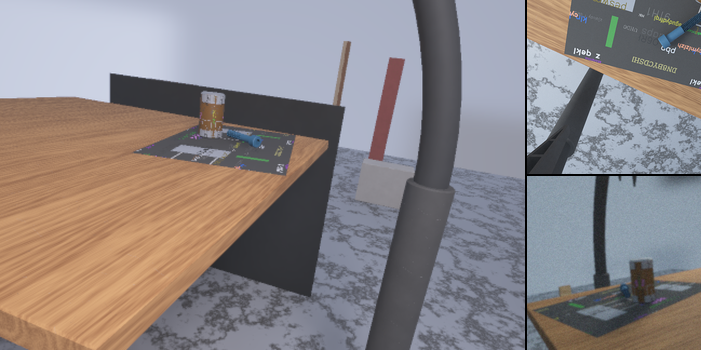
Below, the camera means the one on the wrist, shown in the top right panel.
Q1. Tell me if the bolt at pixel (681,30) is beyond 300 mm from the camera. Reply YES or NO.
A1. YES

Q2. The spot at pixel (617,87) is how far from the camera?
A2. roughly 1382 mm

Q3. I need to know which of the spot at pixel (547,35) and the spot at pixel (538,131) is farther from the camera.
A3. the spot at pixel (538,131)

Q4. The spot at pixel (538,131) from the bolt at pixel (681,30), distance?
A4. roughly 1419 mm

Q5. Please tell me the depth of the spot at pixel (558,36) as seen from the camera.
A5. roughly 511 mm

